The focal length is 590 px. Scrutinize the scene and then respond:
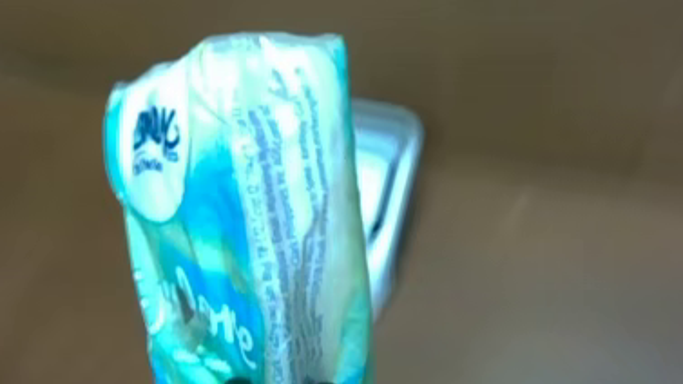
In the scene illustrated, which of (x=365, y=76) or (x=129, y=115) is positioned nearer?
(x=129, y=115)

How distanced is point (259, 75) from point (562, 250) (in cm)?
40.3

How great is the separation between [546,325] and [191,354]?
361 mm

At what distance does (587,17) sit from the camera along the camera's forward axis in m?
0.348

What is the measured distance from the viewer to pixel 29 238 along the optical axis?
1.773 ft

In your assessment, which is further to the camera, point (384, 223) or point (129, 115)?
point (384, 223)

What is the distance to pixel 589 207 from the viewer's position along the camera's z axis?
45.6 cm

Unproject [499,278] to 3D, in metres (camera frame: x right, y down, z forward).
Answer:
(0.115, 0.063, 0.441)

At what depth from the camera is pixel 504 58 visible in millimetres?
398

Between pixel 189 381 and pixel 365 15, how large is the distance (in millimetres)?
336

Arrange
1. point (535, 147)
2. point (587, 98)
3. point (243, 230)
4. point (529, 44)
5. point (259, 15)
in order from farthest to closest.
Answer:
point (535, 147)
point (259, 15)
point (587, 98)
point (529, 44)
point (243, 230)

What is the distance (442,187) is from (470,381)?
0.155 meters

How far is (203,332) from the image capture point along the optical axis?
101 millimetres

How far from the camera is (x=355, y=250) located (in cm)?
9.7

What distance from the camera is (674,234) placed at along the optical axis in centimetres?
43.5

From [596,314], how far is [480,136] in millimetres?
157

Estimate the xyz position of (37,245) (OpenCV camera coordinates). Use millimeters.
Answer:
(-287, 50, 533)

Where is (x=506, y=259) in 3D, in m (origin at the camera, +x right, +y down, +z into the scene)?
(0.122, 0.051, 0.447)

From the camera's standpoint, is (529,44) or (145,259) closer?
(145,259)

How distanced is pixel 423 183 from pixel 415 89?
82 millimetres

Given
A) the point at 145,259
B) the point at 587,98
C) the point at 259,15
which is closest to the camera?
the point at 145,259

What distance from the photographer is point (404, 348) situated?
0.426m

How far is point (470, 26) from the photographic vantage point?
15.03 inches
